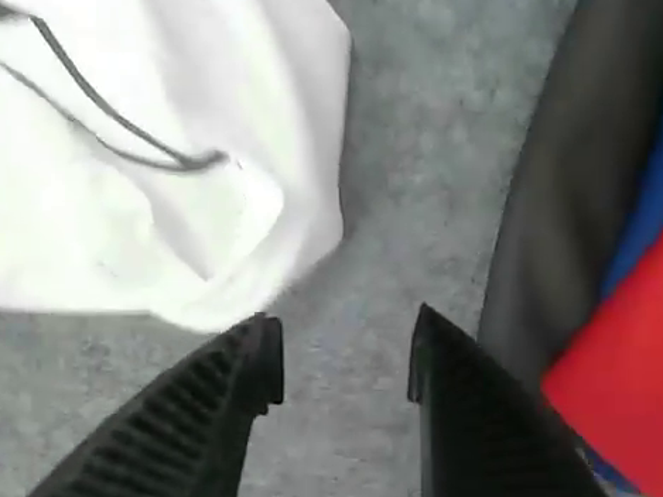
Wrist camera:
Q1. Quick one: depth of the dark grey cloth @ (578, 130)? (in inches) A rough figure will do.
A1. About 7 inches.

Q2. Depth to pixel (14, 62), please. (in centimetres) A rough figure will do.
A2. About 19 centimetres.

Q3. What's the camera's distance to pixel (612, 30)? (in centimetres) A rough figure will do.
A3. About 18 centimetres.

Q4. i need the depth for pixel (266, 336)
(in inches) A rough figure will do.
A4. About 5 inches.

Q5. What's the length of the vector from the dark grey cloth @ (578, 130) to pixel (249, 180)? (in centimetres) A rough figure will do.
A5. About 10 centimetres.

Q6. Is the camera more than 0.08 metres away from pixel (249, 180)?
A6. Yep.

